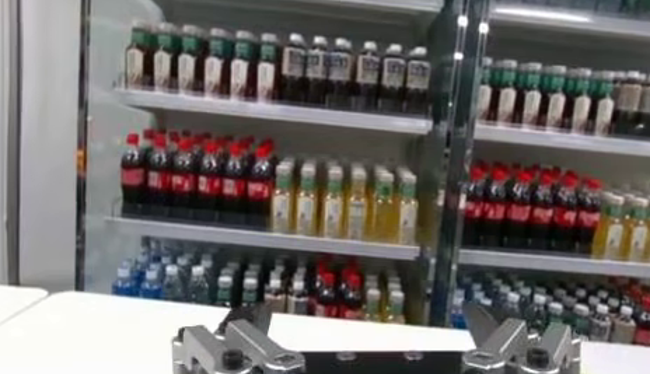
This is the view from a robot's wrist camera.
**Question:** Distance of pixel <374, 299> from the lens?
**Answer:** Close to 4.4 ft.

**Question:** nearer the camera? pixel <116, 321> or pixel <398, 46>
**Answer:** Pixel <116, 321> is nearer the lens.

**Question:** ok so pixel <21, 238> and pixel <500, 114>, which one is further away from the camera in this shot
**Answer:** Farther: pixel <21, 238>

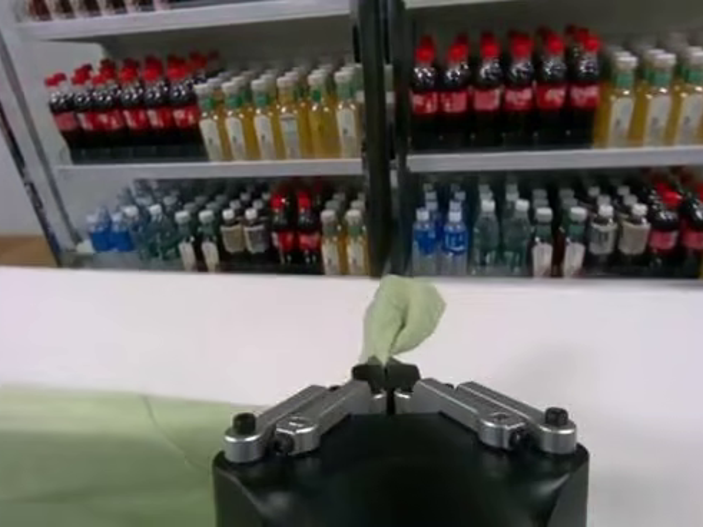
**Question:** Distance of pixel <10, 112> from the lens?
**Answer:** Close to 4.3 ft.

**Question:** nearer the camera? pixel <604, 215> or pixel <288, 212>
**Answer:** Pixel <604, 215> is nearer the lens.

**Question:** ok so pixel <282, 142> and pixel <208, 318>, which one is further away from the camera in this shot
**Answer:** Farther: pixel <282, 142>

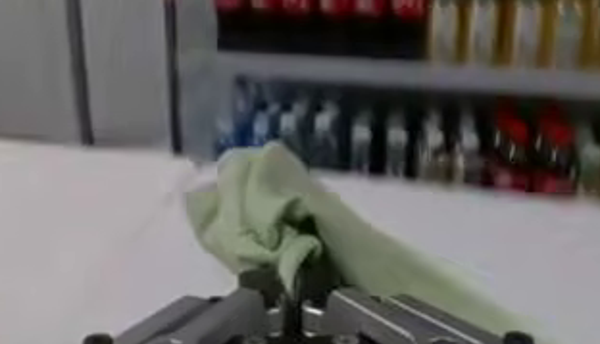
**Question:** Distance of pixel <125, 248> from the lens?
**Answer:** Close to 1.5 ft.

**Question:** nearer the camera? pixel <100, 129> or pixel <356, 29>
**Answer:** Pixel <356, 29> is nearer the lens.

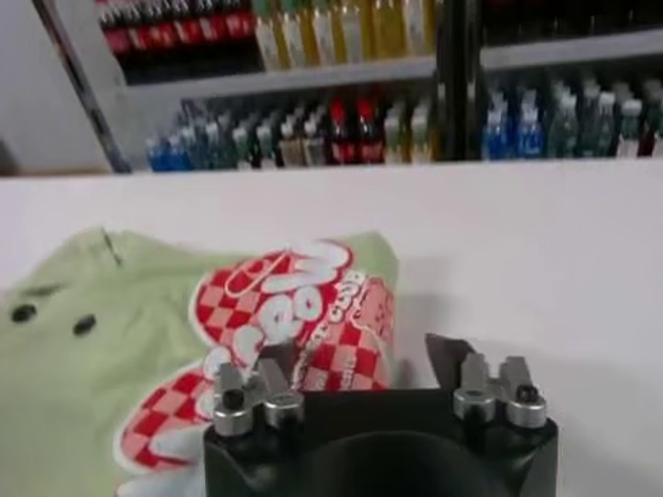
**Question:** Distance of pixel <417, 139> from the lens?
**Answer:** Close to 3.7 ft.

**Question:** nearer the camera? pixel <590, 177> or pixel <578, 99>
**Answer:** Pixel <590, 177> is nearer the lens.

